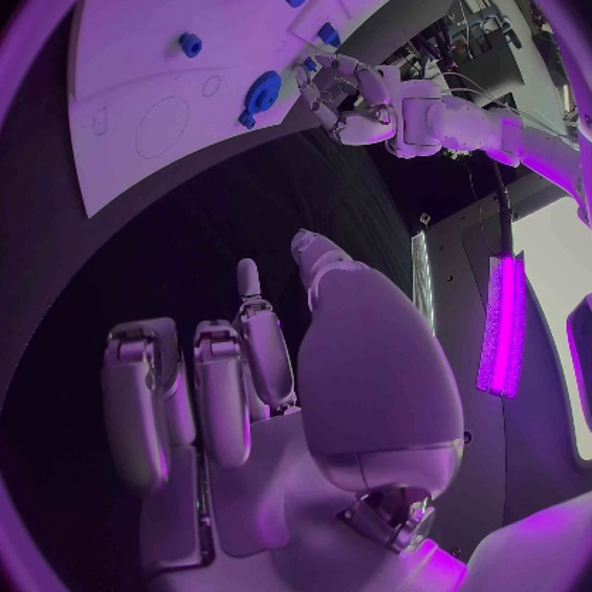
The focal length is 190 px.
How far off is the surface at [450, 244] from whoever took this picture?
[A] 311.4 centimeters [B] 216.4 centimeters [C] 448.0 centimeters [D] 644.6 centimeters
[B] 216.4 centimeters
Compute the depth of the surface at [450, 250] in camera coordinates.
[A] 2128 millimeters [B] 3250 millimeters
[A] 2128 millimeters
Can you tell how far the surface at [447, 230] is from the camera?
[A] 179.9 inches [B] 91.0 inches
[B] 91.0 inches
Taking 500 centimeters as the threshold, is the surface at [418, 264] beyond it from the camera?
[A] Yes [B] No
[B] No
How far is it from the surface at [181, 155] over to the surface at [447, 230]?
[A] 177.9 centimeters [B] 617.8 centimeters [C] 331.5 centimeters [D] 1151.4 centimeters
[C] 331.5 centimeters
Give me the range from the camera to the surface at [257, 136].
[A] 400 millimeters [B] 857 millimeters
[A] 400 millimeters
